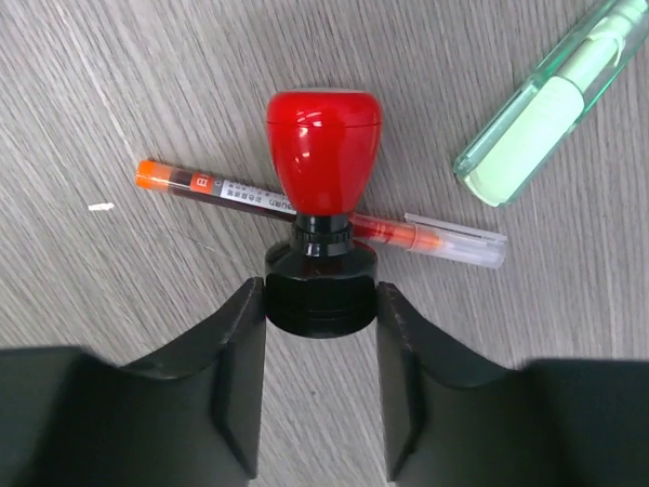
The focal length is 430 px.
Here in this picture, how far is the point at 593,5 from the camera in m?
0.146

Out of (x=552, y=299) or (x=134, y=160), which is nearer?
(x=134, y=160)

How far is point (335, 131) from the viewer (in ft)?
0.397

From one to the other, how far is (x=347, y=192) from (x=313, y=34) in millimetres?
55

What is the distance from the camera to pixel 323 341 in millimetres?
186

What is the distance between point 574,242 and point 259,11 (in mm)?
158

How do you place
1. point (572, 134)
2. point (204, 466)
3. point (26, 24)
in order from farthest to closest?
point (572, 134), point (26, 24), point (204, 466)

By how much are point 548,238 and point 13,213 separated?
209mm

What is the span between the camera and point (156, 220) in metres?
0.157

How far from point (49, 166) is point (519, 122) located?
164 millimetres

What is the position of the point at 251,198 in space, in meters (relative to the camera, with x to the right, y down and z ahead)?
(-0.026, -0.016, 0.152)

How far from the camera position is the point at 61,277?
0.161 m

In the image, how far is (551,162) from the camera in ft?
0.548

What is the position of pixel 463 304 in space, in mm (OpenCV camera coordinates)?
(62, 27, 187)

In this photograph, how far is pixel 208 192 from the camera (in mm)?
148

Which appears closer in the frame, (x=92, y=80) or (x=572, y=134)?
(x=92, y=80)

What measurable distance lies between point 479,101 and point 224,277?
11.8 centimetres

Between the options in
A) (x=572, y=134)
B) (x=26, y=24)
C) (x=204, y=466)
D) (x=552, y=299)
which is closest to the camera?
(x=204, y=466)

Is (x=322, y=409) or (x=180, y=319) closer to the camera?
(x=180, y=319)

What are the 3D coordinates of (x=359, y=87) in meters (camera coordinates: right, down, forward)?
(0.012, -0.055, 0.148)

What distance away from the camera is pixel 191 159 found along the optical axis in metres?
0.150

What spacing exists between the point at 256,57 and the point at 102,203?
0.075 m

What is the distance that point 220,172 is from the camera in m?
0.153
